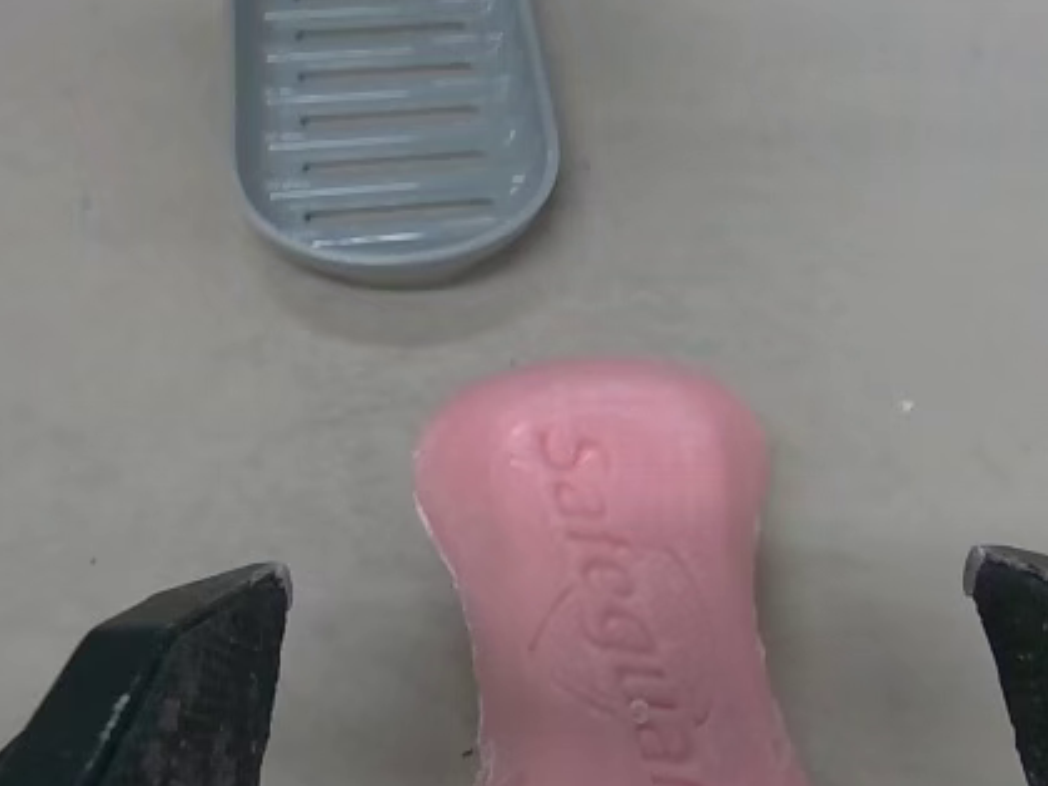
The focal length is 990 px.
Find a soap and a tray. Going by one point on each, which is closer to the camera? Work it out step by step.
Soap: at (624, 694), depth ~ 11.4 cm
Tray: at (398, 103), depth ~ 19.6 cm
Comparison: 11.4 < 19.6
Closer: soap
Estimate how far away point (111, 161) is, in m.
0.184
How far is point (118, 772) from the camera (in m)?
0.063
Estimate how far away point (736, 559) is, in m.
0.125
